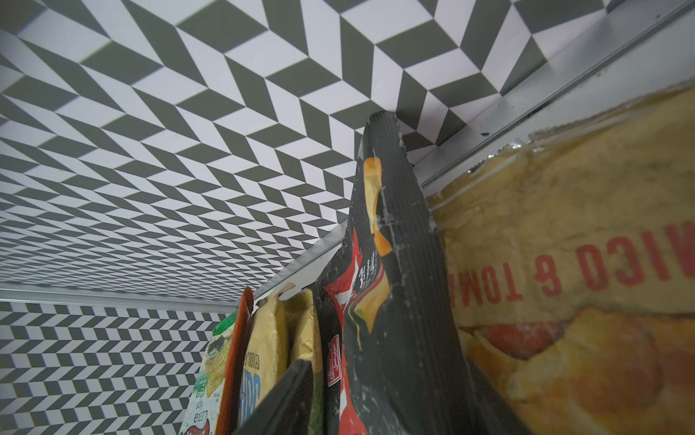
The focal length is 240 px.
The camera's distance to the point at (116, 215) is greater than its distance to the point at (510, 23) by 18.4 centimetres.
Of the two, the point at (422, 50) and the point at (393, 107), the farther is the point at (393, 107).
As the crow flies, the point at (393, 107) to the point at (416, 27) is 4.1 centimetres.
The point at (595, 365) sits 6.7 centimetres from the camera.
The point at (153, 248) has a depth from the camera of 38.0 centimetres.
The distance from the point at (510, 23) to the point at (116, 215) is 38.1 centimetres.
The camera depth at the point at (416, 27) is 10.7 centimetres.
